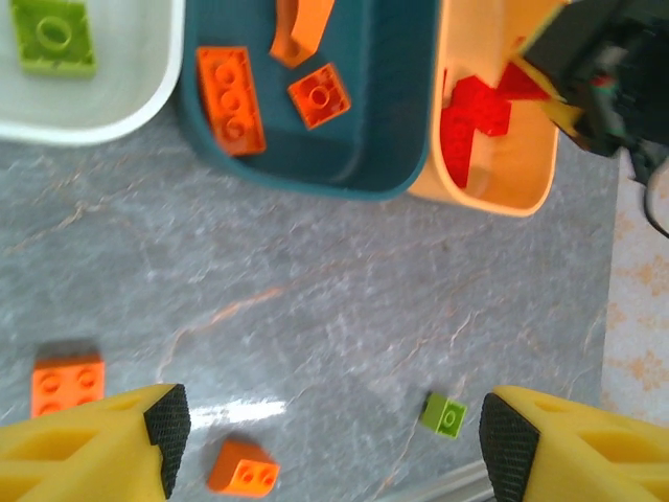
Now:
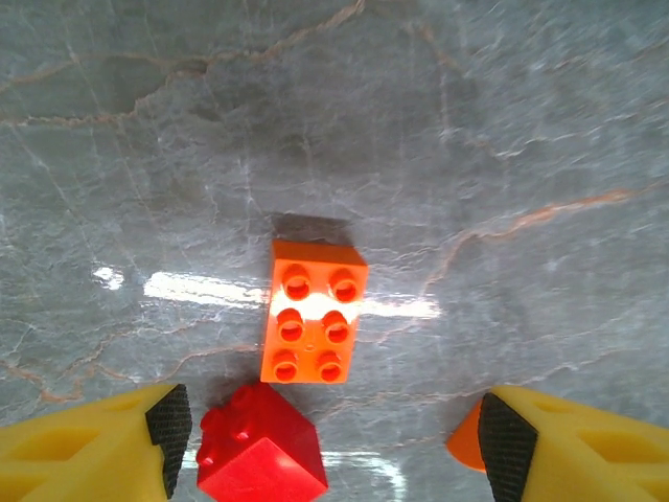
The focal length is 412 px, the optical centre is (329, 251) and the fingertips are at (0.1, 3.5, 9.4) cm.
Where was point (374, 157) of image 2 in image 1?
[104, 295]
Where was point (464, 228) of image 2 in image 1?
[178, 327]
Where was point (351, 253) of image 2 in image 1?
[99, 358]
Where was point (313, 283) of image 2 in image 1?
[64, 382]
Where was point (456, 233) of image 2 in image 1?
[173, 331]
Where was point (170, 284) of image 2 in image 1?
out of view
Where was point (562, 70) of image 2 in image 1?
[216, 231]
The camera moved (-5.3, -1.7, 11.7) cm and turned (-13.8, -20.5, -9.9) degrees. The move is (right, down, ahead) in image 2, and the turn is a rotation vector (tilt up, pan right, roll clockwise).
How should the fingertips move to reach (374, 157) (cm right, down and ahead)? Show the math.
Same point in image 1: (104, 295)
Lens distortion: small
Without the rotation = (104, 295) rotated by (13.8, 20.5, 9.9) degrees = (273, 172)
Shift in x = 273 − 374 = -101 px
Pixels from centre = 273 − 329 = -56 px
Depth = (focal length × move right − pixels from centre × move ahead) ÷ shift = (412 × (-5.3) − (-56) × 11.7) ÷ (-101) = (-2183.6 − (-655.2)) ÷ (-101) = -1528.4 ÷ (-101) = 15.1 cm
Right of the camera = (x − centre x) × depth ÷ focal length = (374 − 329) × 15.1 ÷ 412 = 1.6 cm
Down from the camera = (y − centre y) × depth ÷ focal length = (157 − 251) × 15.1 ÷ 412 = -3.4 cm
Offset = (right, down, depth) − fingertips = (1.6, -3.4, 15.1) − (0.1, 3.5, 9.4) = (1.5, -6.9, 5.7) cm
Between the fingers? no
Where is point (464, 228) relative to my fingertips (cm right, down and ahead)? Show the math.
Same point in image 1: (178, 327)
Lens distortion: small
Without the rotation = (178, 327) rotated by (13.8, 20.5, 9.9) degrees = (331, 212)
Shift in x = 331 − 464 = -133 px
Pixels from centre = 331 − 329 = 2 px
Depth = (focal length × move right − pixels from centre × move ahead) ÷ shift = (412 × (-5.3) − 2 × 11.7) ÷ (-133) = (-2183.6 − 23.4) ÷ (-133) = -2207 ÷ (-133) = 16.6 cm
Right of the camera = (x − centre x) × depth ÷ focal length = (464 − 329) × 16.6 ÷ 412 = 5.4 cm
Down from the camera = (y − centre y) × depth ÷ focal length = (228 − 251) × 16.6 ÷ 412 = -0.9 cm
Offset = (right, down, depth) − fingertips = (5.4, -0.9, 16.6) − (0.1, 3.5, 9.4) = (5.3, -4.4, 7.2) cm
Between the fingers? no
